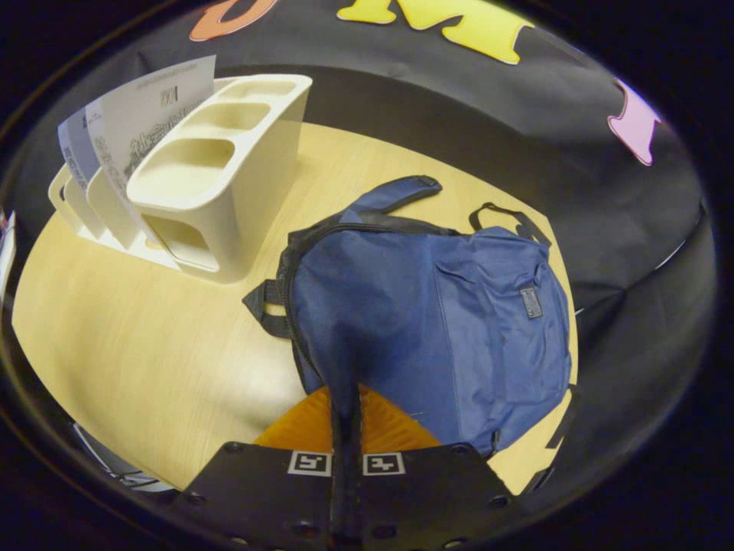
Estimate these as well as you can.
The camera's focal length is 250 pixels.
> Could you estimate how far the surface at (394,285) is from the camera, in cm?
25.9 cm.
> Which of the wooden table seen at (166,360) and the surface at (505,274) is at the greater distance from the camera?
The surface at (505,274).
> What's the z-distance of the surface at (132,331) from the camera, in cm?
20.7 cm.
> So how far away from us is the surface at (222,341) in this picture, in cm?
24.2 cm.
> Which object lies further away from the lens, the surface at (342,175) or the surface at (417,453)?
The surface at (342,175).
> distance camera the surface at (375,293)
Answer in cm.
24.8 cm.
